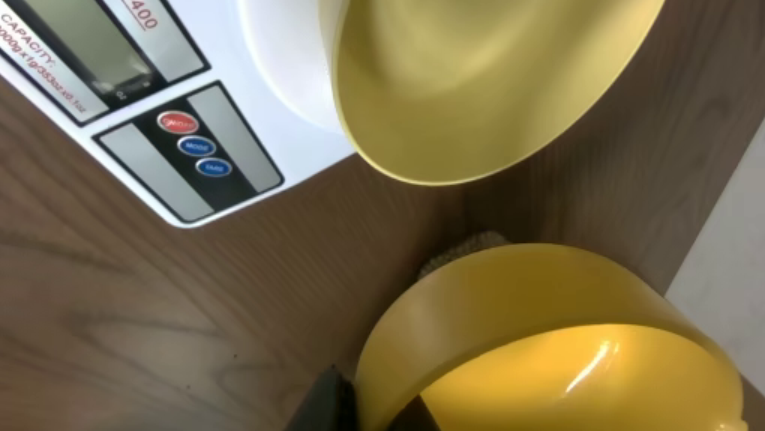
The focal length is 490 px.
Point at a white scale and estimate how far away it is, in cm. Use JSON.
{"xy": [158, 44], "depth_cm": 16.9}
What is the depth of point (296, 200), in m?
0.286
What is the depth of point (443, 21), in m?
0.186
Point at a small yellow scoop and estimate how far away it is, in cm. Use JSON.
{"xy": [581, 392], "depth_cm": 11.4}
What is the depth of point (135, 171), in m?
0.209
